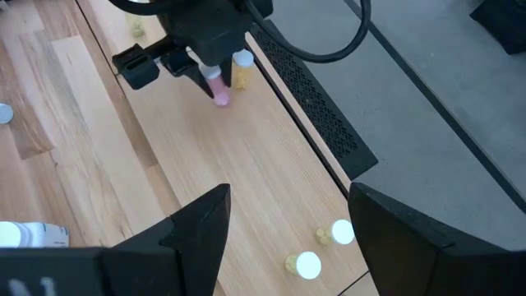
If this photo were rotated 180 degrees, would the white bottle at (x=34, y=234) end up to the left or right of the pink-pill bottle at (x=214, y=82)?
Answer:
Right.
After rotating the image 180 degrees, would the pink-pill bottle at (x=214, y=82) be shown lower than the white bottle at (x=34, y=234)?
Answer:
Yes.
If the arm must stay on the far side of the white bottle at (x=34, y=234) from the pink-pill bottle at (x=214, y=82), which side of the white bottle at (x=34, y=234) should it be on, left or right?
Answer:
Left.
